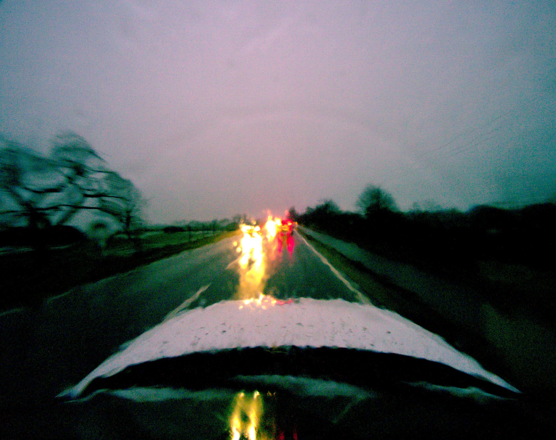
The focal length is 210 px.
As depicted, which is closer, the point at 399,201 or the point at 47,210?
the point at 47,210

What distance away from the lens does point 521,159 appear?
5665mm

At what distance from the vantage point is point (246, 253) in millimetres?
9972

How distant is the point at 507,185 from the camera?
19.1ft

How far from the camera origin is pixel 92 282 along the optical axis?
6279 mm

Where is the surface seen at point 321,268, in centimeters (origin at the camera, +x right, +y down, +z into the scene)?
(120, 151, 634)

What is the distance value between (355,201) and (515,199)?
1939 cm

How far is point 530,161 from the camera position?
536 cm

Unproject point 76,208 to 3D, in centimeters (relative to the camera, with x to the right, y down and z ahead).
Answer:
(-1396, -69, 1410)

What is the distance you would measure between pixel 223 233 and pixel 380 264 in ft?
90.4

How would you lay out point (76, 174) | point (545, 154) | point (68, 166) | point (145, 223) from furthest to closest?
point (145, 223)
point (76, 174)
point (68, 166)
point (545, 154)

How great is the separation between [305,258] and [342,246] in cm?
518

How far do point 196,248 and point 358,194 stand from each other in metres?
19.6

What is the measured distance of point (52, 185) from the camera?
15.7 meters

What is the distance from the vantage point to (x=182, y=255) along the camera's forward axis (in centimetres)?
1070

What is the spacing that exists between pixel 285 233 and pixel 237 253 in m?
12.5

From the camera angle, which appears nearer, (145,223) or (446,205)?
(446,205)

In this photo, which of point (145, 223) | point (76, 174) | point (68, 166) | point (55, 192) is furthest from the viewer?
point (145, 223)

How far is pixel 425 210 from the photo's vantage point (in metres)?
10.2

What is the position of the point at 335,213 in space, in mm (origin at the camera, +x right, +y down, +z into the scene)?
(12299, -1283, 47582)

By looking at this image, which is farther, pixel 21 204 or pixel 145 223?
pixel 145 223

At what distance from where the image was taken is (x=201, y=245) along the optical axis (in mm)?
15463

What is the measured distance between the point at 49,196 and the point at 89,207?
2.25 meters
